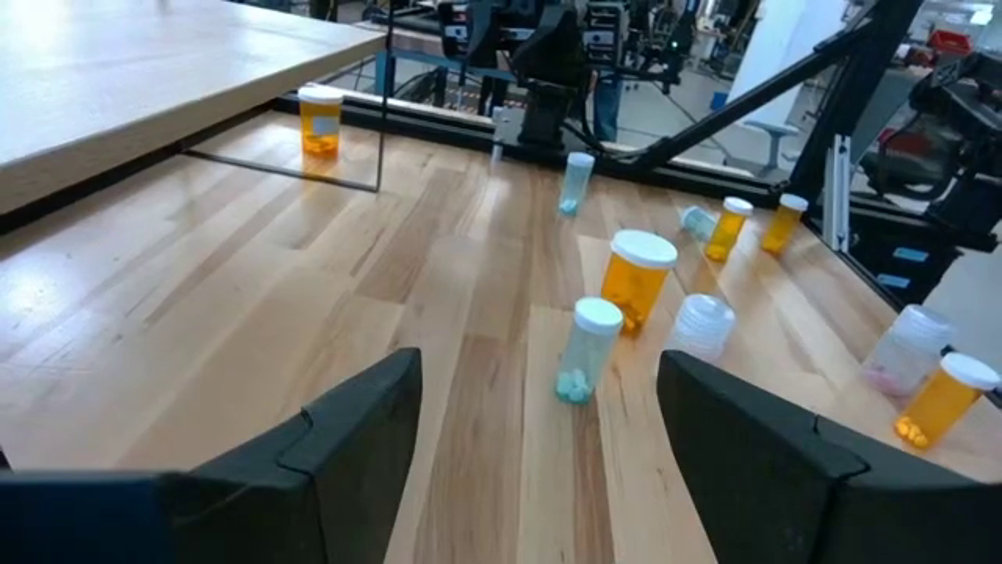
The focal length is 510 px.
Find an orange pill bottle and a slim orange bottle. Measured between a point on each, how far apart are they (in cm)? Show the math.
Orange pill bottle: at (645, 256), depth ≈ 34.1 cm
Slim orange bottle: at (739, 209), depth ≈ 48.6 cm
Difference across the image ≈ 14.2 cm
Depth difference = 48.6 - 34.1 = 14.5 cm
Distance = √(difference across the image² + depth difference²) = √(14.2² + 14.5²) = 20.3 cm
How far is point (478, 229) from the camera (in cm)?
48.1
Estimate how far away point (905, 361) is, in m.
0.36
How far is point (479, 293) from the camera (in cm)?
38.7
